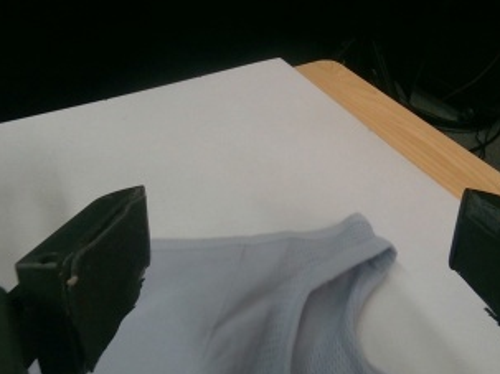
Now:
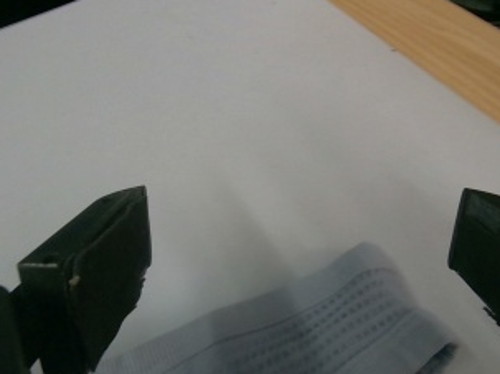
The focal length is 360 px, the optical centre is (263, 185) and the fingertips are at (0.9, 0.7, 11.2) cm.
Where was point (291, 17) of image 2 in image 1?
[308, 106]
